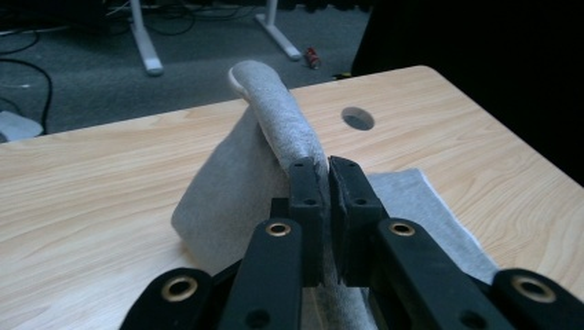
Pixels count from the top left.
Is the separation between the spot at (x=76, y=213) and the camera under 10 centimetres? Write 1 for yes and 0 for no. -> 0
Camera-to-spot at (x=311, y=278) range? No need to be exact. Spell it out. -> Eight centimetres.
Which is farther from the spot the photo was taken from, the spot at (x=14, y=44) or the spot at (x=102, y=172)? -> The spot at (x=14, y=44).
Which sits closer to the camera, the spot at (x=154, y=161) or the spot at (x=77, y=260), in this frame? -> The spot at (x=77, y=260).
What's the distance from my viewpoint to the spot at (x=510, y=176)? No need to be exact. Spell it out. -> Forty-one centimetres.
